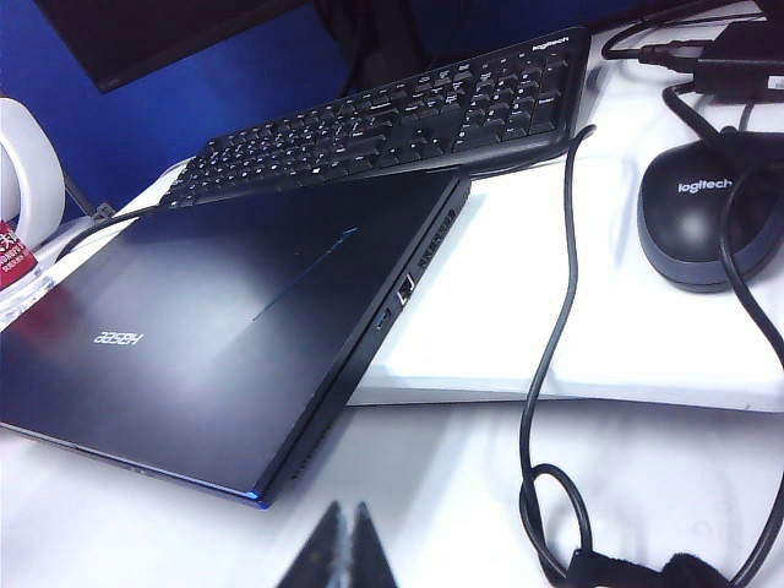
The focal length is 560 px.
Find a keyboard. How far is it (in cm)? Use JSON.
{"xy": [483, 113], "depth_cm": 41.7}
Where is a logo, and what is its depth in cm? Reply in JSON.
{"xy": [107, 337], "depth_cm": 35.9}
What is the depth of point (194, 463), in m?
0.23
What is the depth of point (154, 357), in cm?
31.4
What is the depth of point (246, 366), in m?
0.27
